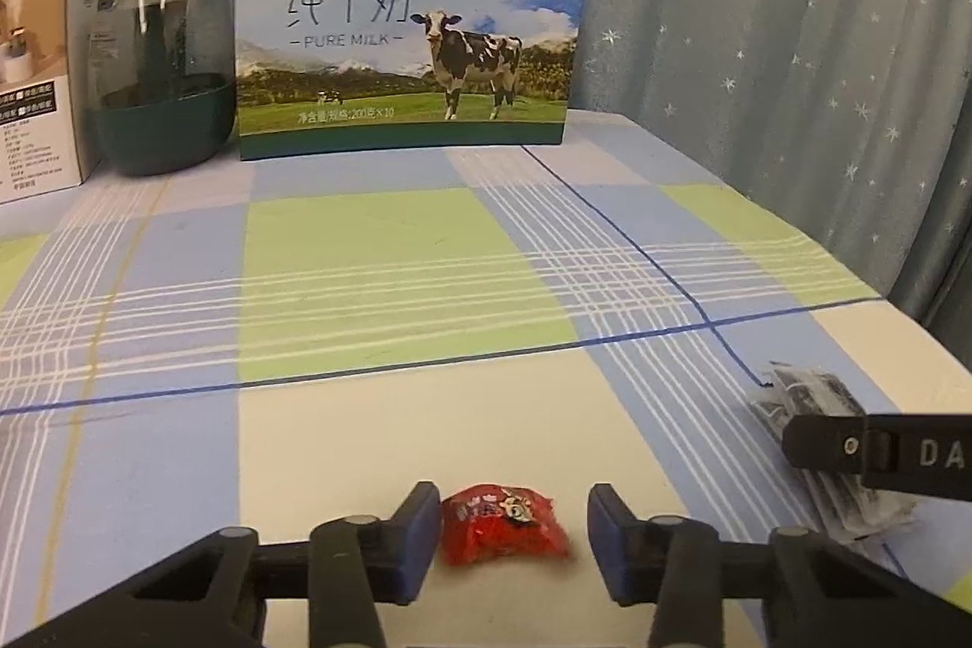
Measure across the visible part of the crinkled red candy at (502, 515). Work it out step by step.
True size ≈ 2.2 cm
Endpoints: (500, 486), (506, 558)
Apparent size = √((506 - 500)² + (558 - 486)²) = 72 px
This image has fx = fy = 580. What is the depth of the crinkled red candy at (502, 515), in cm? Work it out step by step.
Distance = focal length · true size / apparent size = 580 · 2.2 / 72 = 17.7 cm
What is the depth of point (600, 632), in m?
0.151
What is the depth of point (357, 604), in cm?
7.2
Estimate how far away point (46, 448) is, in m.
0.164
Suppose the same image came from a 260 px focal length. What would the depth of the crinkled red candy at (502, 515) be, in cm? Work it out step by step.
Distance = focal length · true size / apparent size = 260 · 2.2 / 72 = 7.9 cm
